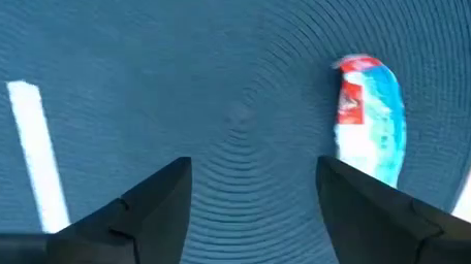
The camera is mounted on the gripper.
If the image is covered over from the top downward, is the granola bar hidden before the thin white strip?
yes
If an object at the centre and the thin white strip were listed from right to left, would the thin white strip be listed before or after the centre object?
after
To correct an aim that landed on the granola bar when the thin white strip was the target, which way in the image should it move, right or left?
left
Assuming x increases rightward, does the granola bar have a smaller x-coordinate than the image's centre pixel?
no
